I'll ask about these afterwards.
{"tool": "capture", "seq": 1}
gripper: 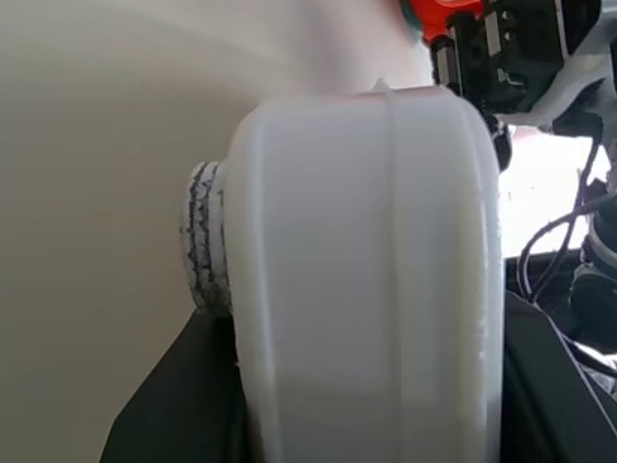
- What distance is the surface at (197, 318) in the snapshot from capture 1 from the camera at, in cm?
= 7.7
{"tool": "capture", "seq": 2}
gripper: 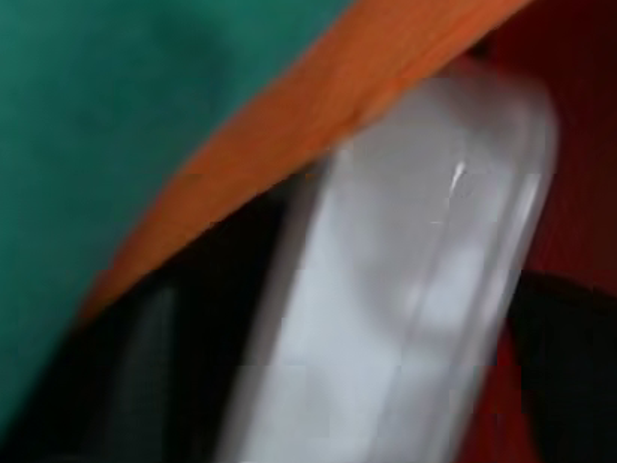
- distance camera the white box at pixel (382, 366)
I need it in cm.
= 7.8
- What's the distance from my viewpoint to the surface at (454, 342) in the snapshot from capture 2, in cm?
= 7.8
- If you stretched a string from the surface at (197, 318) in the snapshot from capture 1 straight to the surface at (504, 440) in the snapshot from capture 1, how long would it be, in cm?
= 4.0
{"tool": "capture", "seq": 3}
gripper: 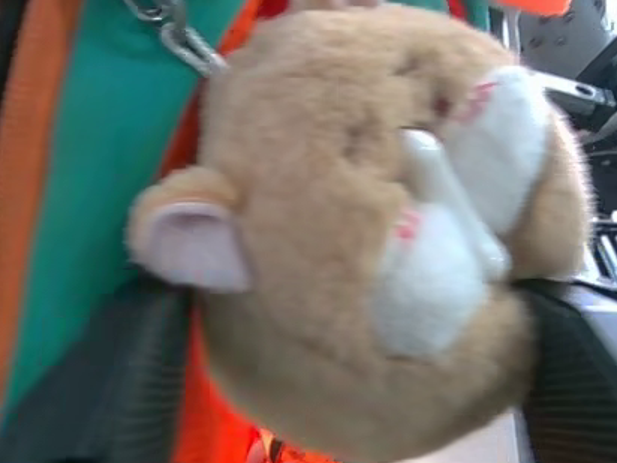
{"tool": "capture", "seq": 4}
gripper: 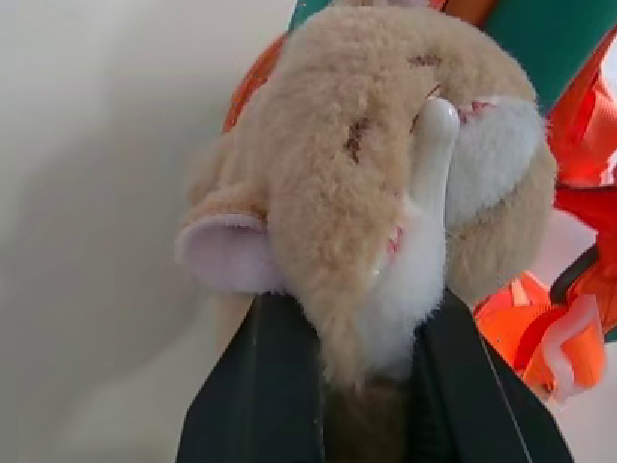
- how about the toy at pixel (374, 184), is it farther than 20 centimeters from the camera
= No
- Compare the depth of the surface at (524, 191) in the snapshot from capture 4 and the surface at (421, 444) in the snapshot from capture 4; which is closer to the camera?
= surface at (421, 444) in the snapshot from capture 4
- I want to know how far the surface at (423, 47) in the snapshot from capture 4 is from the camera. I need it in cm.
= 8.2
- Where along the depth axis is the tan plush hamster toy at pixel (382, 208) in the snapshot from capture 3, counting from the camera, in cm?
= 7.9
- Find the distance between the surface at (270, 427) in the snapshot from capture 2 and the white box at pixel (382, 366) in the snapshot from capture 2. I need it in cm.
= 1.7
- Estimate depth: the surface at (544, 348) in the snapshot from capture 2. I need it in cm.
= 8.5
